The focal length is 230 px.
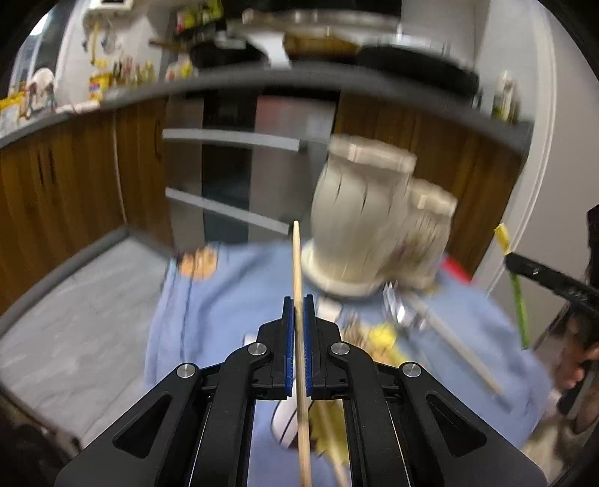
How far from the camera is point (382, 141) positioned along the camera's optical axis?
430 mm

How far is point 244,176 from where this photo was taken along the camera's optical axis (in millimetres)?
601

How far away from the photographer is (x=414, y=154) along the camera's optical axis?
414 mm

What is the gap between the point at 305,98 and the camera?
0.454 meters

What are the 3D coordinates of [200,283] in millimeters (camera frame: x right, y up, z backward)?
(-101, -37, -218)

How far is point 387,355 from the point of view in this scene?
0.185m

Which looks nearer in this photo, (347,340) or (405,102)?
(347,340)

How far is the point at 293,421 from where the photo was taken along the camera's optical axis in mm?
128

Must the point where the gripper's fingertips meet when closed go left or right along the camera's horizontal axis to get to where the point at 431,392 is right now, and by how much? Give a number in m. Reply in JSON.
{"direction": "right", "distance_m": 0.039}

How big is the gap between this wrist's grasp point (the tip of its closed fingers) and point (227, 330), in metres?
0.090

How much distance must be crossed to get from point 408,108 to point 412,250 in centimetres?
33.6

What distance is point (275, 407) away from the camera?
13.6cm

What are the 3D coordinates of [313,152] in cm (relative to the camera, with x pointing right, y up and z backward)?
(3.1, 21.8, -50.0)

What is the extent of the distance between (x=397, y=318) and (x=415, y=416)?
200 mm

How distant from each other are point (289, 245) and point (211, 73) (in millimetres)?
533

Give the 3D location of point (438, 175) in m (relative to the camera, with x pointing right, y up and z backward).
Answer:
(0.296, 0.152, -0.410)

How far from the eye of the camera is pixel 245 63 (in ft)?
2.386

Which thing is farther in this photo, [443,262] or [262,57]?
[262,57]

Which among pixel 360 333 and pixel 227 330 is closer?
pixel 227 330

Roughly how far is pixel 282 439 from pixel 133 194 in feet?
3.767

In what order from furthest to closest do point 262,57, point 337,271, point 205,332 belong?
point 262,57, point 337,271, point 205,332

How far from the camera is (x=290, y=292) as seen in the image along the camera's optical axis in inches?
9.38

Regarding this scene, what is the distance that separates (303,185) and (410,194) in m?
0.365

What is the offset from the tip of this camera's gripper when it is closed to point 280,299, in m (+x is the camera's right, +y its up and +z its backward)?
(-0.019, -0.017, -0.096)

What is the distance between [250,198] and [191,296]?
1.518 ft

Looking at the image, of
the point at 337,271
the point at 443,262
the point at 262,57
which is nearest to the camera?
the point at 337,271

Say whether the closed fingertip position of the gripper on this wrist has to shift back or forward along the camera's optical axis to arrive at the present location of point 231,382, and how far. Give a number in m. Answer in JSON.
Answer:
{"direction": "back", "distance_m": 0.072}
